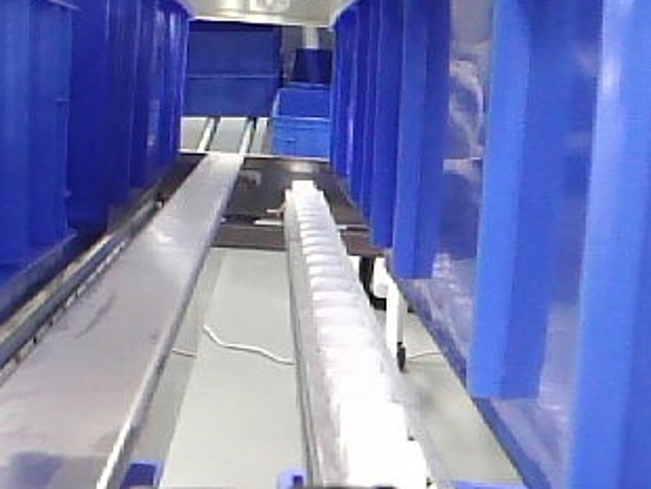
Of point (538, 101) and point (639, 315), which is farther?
point (538, 101)

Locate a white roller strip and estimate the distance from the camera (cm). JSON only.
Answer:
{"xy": [341, 351], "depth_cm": 44.3}

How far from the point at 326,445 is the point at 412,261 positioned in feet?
0.516

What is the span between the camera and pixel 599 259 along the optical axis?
21.1 cm

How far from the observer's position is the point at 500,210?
0.955 feet

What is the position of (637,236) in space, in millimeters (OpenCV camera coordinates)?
(61, -2, 210)

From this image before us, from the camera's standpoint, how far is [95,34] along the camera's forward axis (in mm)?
643

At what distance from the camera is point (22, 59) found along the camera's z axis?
467mm

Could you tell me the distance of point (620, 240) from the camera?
0.687 ft

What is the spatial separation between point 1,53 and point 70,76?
0.454ft

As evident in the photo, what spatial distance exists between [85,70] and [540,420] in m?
0.425

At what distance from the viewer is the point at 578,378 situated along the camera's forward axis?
0.721ft

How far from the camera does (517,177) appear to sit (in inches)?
11.20

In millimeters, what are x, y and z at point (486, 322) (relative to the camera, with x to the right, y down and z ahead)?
(46, 23, 305)

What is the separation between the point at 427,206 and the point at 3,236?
7.57 inches

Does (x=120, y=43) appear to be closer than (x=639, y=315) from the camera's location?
No

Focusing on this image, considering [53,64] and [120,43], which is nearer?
[53,64]

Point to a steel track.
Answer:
[68,372]

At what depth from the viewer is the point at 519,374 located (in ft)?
0.985
